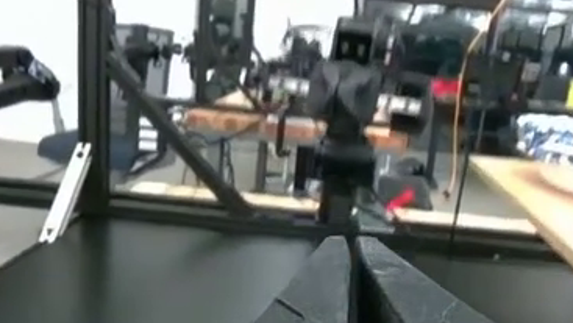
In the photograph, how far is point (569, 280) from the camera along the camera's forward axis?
653 millimetres

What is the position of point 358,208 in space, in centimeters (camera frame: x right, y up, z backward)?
(10.8, -7.0, -75.1)

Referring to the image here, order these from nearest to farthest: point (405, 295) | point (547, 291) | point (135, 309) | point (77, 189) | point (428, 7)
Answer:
point (405, 295) → point (135, 309) → point (547, 291) → point (77, 189) → point (428, 7)

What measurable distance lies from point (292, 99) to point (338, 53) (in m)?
0.072

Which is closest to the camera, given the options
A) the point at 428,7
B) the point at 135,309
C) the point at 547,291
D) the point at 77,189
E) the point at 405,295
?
the point at 405,295

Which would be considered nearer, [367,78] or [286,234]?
[367,78]

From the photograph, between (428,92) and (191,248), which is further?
(191,248)

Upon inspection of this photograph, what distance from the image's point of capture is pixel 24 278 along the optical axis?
575 mm

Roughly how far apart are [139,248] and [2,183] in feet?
1.010

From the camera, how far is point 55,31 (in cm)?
372.0

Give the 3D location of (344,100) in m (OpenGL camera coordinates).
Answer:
(0.057, 0.059, -0.495)

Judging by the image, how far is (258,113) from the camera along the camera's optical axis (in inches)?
75.19

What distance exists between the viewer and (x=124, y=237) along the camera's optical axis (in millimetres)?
709

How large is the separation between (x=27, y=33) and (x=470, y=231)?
12.439 ft

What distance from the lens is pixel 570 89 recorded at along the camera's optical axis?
14.235ft

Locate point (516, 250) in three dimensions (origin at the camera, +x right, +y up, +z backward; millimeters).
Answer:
(338, -131, -725)

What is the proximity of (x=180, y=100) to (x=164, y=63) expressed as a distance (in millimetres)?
657

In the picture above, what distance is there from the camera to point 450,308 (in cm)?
7.2

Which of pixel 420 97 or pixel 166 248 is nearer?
pixel 420 97

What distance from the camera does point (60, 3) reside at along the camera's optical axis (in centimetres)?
368.3

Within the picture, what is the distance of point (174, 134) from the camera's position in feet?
2.410

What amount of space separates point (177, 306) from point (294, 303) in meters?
0.494

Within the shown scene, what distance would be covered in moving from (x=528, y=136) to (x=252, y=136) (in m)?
1.347
